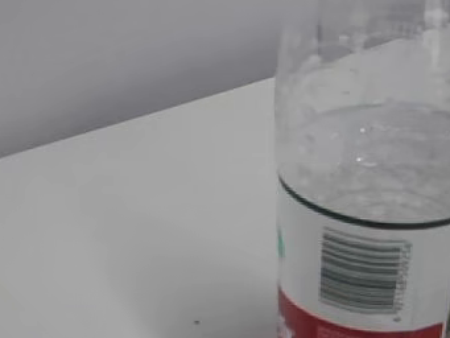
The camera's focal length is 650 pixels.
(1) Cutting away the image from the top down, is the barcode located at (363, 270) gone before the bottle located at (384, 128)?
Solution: no
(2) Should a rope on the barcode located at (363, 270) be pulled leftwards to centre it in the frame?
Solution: yes
